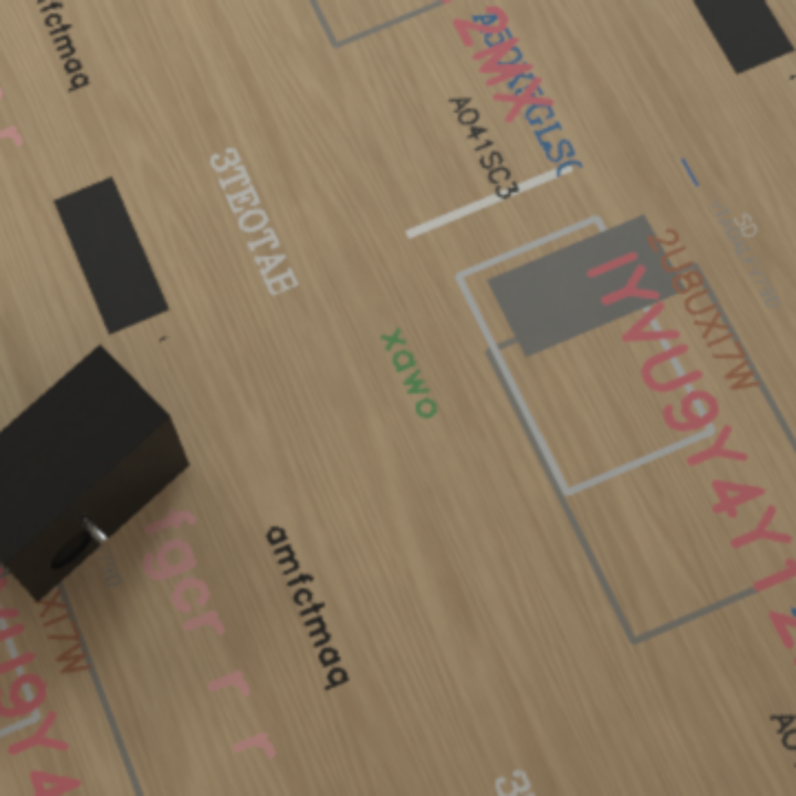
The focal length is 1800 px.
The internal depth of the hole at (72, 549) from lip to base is 0.3 cm.
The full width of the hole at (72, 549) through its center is 2.8 cm.
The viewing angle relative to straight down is 20°.
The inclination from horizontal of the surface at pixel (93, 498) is 89°.
